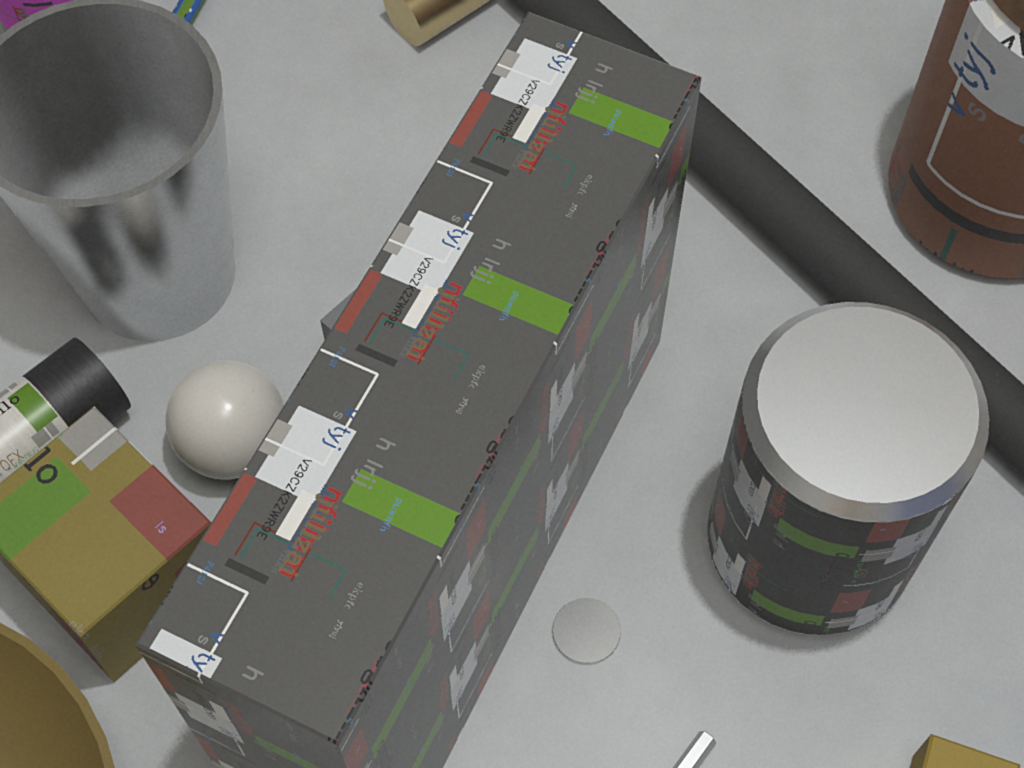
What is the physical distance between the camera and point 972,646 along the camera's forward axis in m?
0.560

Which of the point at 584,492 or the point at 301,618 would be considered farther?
the point at 584,492

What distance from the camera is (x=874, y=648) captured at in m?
0.560

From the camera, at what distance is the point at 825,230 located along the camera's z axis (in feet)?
2.000

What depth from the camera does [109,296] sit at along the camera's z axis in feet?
1.902

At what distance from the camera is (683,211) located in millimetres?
644

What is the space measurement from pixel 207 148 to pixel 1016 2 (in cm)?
26.5

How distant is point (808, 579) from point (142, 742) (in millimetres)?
230

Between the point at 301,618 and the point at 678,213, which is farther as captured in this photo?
the point at 678,213

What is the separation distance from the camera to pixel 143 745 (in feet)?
1.787

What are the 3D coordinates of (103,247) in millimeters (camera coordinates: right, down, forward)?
(-137, -46, 541)

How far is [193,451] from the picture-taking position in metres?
0.562

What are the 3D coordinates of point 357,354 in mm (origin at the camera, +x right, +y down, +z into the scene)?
(-41, -8, 430)

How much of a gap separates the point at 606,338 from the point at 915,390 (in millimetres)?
95

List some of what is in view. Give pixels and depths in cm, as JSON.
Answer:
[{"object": "cup", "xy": [114, 134], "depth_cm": 60.3}, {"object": "ball", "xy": [221, 417], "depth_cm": 55.7}]

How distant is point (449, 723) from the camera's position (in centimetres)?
51.6

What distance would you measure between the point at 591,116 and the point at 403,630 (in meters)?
0.163

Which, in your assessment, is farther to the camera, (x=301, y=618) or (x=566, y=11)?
(x=566, y=11)
